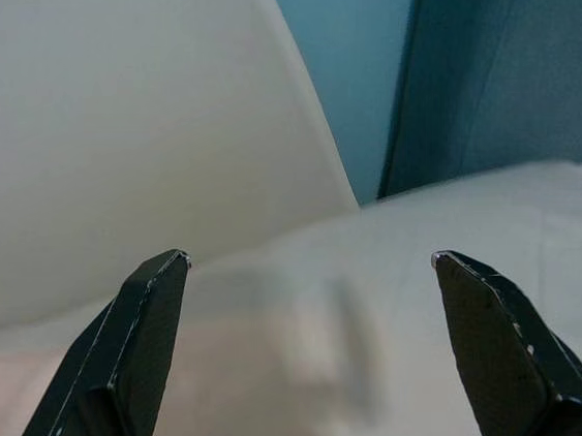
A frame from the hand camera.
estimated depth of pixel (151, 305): 0.081 m
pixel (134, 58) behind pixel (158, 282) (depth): 0.158 m
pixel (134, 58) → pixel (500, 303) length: 0.238 m
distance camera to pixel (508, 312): 0.078 m
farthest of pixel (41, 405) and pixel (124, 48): pixel (124, 48)
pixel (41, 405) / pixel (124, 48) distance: 0.221 m
